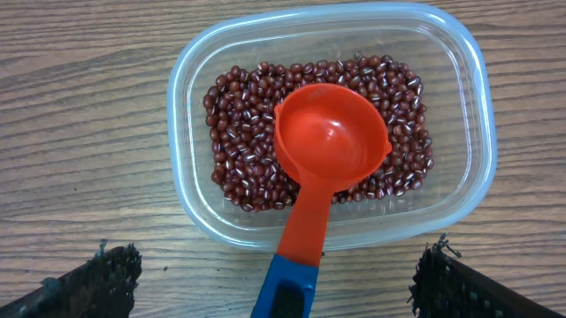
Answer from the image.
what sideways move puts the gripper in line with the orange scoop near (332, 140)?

right by 3 cm

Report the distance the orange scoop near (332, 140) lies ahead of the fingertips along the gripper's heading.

9 cm

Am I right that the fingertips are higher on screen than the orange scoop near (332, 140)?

no

